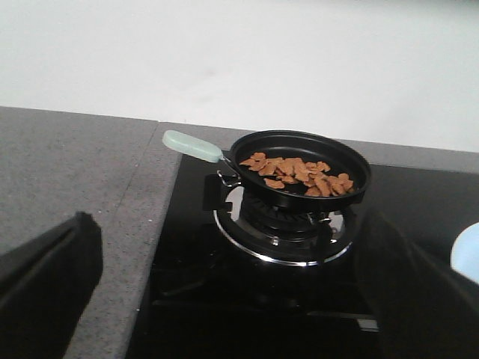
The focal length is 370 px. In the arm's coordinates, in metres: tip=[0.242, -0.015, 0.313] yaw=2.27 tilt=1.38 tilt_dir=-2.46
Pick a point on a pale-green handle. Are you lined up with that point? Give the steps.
Pale-green handle: at (180, 142)
Where the gripper would land if lowered straight down: below the image
Error right in the image ≈ -0.049 m
Error up in the image ≈ 0.248 m
Image right, in the arm's axes = (cos(yaw), sin(yaw)) = (cos(2.27), sin(2.27)) = (-0.644, 0.765)
Image up, in the arm's axes = (-sin(yaw), cos(yaw)) = (-0.765, -0.644)
Move = error right · image right + error up · image up = -0.049 · (-0.644, 0.765) + 0.248 · (-0.765, -0.644) = (-0.158, -0.197) m
Goal = tip + move = (0.242, -0.015) + (-0.158, -0.197) = (0.084, -0.212) m
Distance to move = √((-0.158)² + (-0.197)²) = 0.253 m
Lined up (within 0.02 m)? 0.253 ≥ 0.02, so no
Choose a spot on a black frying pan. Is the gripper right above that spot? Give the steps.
Black frying pan: at (277, 143)
Where the gripper would land if lowered straight down: below the image
Error right in the image ≈ 0.067 m
Error up in the image ≈ 0.356 m
Image right, in the arm's axes = (cos(yaw), sin(yaw)) = (cos(2.27), sin(2.27)) = (-0.644, 0.765)
Image up, in the arm's axes = (-sin(yaw), cos(yaw)) = (-0.765, -0.644)
Move = error right · image right + error up · image up = 0.067 · (-0.644, 0.765) + 0.356 · (-0.765, -0.644) = (-0.315, -0.178) m
Goal = tip + move = (0.242, -0.015) + (-0.315, -0.178) = (-0.073, -0.193) m
Distance to move = √((-0.315)² + (-0.178)²) = 0.362 m
Lined up (within 0.02 m)? 0.362 ≥ 0.02, so no
